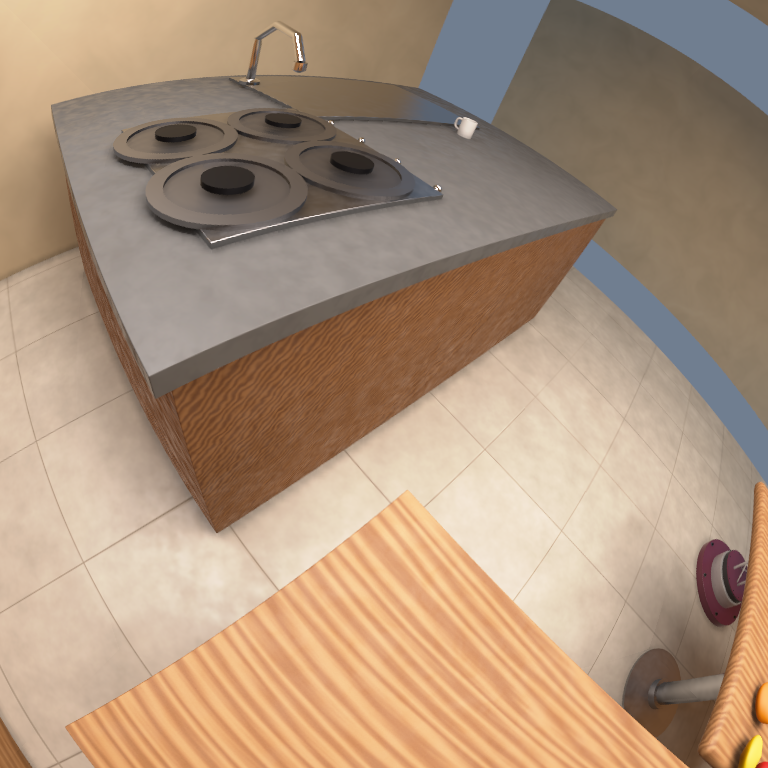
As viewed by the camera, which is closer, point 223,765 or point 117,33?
point 223,765

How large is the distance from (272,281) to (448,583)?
19.73 inches

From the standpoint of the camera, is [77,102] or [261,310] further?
[77,102]

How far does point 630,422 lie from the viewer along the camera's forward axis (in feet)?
6.77

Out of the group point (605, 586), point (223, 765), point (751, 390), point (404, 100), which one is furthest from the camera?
point (751, 390)

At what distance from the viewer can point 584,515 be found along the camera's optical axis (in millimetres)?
1559

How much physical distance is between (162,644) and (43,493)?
649 mm

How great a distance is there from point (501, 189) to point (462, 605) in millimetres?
1199

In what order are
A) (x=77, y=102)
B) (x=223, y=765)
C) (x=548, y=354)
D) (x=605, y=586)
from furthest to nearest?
(x=548, y=354) > (x=605, y=586) > (x=77, y=102) > (x=223, y=765)

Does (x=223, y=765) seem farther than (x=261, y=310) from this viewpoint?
No

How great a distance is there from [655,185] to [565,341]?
2.51m

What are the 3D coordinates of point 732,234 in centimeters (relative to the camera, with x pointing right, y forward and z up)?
(347.1, 260.5, 148.9)

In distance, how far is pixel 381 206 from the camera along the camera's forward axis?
793 mm

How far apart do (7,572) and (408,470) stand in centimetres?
151.8

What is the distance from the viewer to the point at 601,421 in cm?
197.4

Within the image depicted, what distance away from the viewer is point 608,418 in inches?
79.16

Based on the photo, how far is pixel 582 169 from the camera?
3.50m

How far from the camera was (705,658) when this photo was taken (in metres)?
1.21

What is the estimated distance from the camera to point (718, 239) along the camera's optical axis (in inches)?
108.06

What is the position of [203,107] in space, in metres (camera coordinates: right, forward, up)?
(-0.601, 0.981, 0.921)

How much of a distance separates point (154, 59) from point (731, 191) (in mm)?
4649

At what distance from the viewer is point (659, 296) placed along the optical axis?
3.50 metres

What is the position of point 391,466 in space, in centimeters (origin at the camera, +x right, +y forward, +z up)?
(2.8, 144.3, -30.8)
